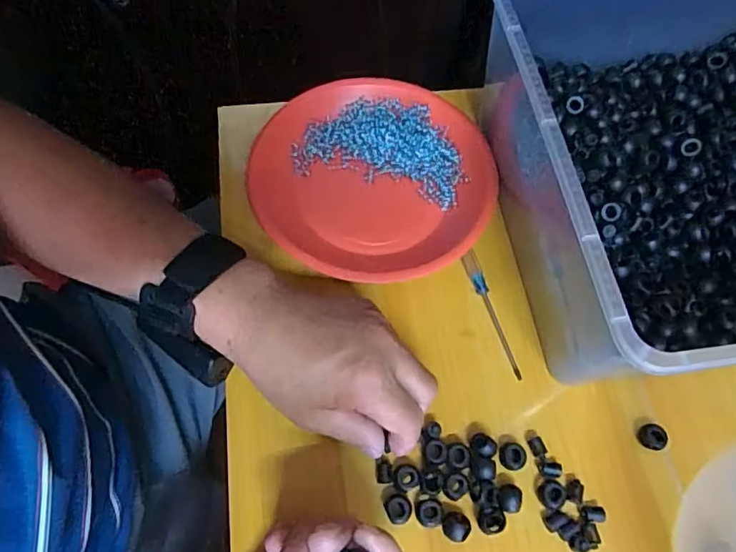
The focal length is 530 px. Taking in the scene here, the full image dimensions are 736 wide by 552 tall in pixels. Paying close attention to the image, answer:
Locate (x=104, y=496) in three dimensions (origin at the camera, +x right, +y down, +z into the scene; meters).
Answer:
(-0.174, 0.145, 0.350)

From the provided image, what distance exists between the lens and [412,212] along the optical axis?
17.39 inches

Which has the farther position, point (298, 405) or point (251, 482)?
point (251, 482)

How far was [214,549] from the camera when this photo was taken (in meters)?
0.470

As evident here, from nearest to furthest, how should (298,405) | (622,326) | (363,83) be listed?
1. (622,326)
2. (298,405)
3. (363,83)

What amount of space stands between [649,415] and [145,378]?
0.391 meters

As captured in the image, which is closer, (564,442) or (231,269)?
(231,269)

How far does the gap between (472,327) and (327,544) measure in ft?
0.655

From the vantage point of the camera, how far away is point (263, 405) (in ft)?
1.200

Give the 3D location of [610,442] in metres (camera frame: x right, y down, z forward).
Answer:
(0.171, 0.118, 0.373)

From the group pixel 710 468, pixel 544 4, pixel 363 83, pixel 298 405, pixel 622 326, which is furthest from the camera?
pixel 363 83

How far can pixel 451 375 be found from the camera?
1.277 ft

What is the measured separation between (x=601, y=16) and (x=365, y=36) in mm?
292

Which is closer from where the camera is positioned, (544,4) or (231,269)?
(231,269)

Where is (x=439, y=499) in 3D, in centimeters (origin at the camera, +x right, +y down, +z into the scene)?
(4.6, 14.5, 34.5)

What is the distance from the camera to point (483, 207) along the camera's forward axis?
42.2 cm

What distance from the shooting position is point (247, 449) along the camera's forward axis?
359 millimetres

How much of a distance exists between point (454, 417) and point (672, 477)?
0.152 m

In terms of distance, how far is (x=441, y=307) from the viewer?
0.398 meters

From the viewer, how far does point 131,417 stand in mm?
422

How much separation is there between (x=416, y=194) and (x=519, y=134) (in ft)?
0.332

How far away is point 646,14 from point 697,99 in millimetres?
83

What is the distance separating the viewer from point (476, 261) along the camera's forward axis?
1.369 feet
